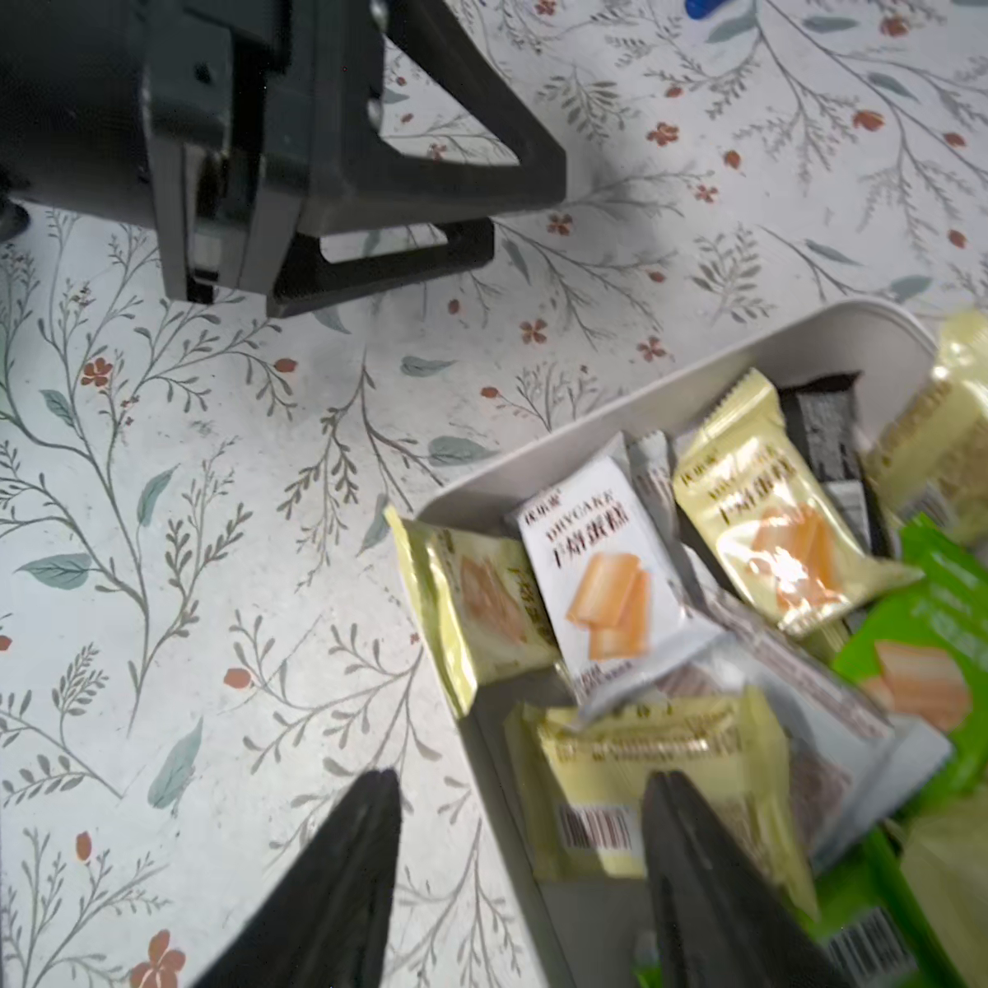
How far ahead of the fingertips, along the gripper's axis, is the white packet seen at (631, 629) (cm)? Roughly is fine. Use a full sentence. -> The approach-axis offset between the TCP and the white packet seen at (631, 629) is 7 centimetres.
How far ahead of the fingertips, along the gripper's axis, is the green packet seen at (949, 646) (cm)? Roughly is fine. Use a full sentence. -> The approach-axis offset between the TCP and the green packet seen at (949, 646) is 7 centimetres.
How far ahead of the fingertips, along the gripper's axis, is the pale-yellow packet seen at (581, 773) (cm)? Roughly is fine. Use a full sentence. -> The approach-axis offset between the TCP and the pale-yellow packet seen at (581, 773) is 5 centimetres.
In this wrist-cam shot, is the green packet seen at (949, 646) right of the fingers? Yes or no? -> yes
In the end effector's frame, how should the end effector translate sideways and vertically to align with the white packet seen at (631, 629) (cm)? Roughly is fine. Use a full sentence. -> The sideways and vertical offset from the gripper's axis to the white packet seen at (631, 629) is 3 centimetres right and 2 centimetres down.
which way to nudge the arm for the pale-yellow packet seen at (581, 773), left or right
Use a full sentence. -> The side of the gripper that the pale-yellow packet seen at (581, 773) is on is the right.
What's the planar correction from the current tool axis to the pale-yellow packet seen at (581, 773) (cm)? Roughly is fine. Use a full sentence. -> The in-plane displacement from the gripper axis to the pale-yellow packet seen at (581, 773) amounts to 1 centimetre to the right and 6 centimetres down.
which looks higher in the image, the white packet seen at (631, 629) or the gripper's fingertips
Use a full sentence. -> The white packet seen at (631, 629) is higher in the image.
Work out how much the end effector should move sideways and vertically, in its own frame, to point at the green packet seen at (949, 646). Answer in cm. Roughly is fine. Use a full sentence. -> The sideways and vertical offset from the gripper's axis to the green packet seen at (949, 646) is 13 centimetres right and 3 centimetres down.
